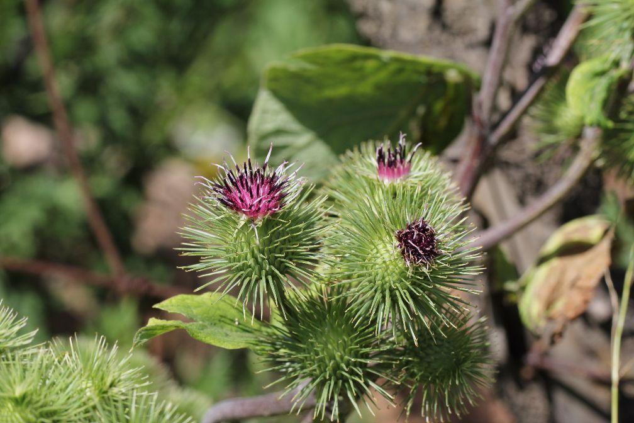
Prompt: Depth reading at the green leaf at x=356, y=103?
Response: ~10.2 inches

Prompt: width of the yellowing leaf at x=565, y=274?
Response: ~0.7 inches

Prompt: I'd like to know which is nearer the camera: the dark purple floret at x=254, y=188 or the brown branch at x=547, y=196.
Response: the dark purple floret

